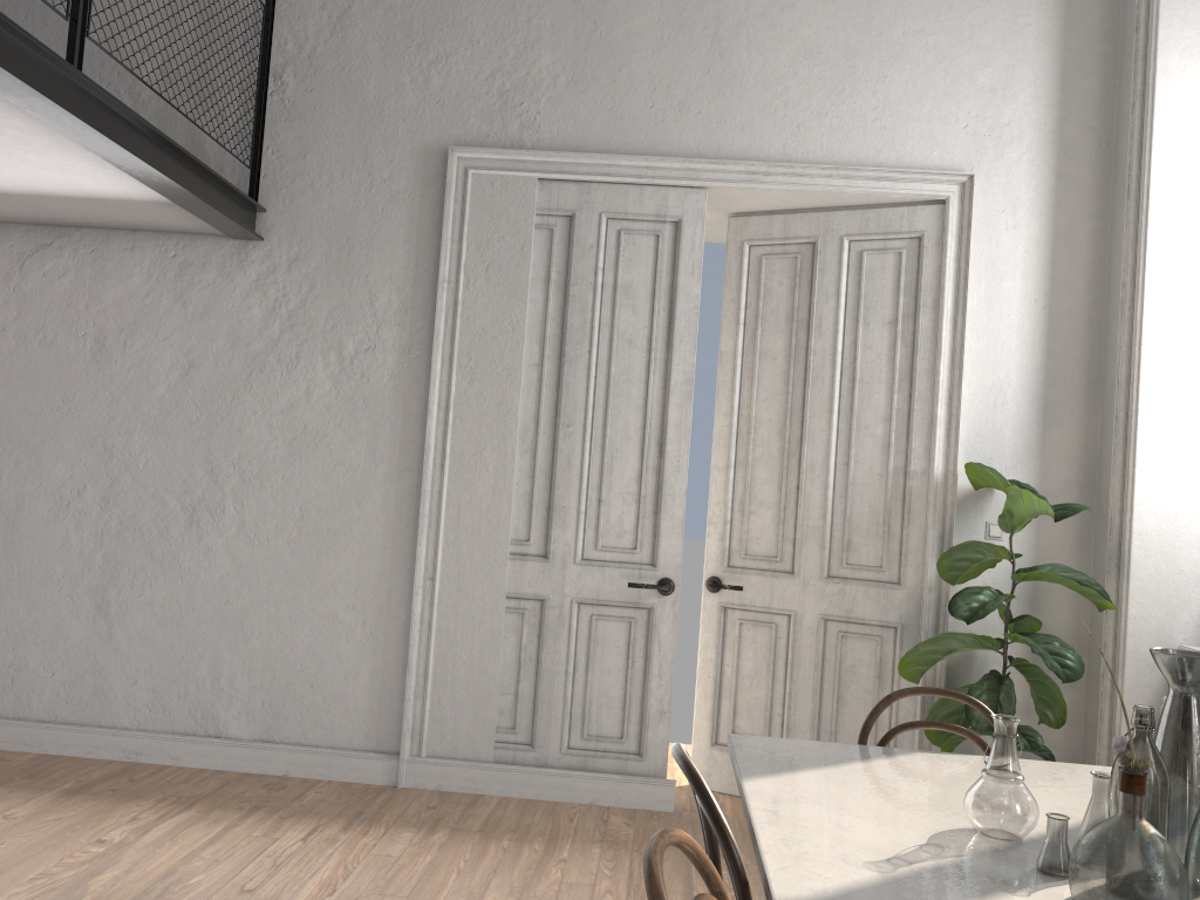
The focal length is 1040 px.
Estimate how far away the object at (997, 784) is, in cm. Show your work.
Opposite edges: (995, 714), (1022, 838)
Actual size ≈ 23.9 cm
Size in the image = √((1022 − 995)² + (838 − 714)²) = 127 px
Depth = focal length × actual size ÷ size in the image = 1040 × 23.9 ÷ 127 = 195.7 cm
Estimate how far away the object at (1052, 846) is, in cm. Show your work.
Opposite edges: (1057, 813), (1051, 876)
Actual size ≈ 10.7 cm
Size in the image = √((1057 − 1051)² + (876 − 813)²) = 63 px
Depth = focal length × actual size ÷ size in the image = 1040 × 10.7 ÷ 63 = 176.6 cm
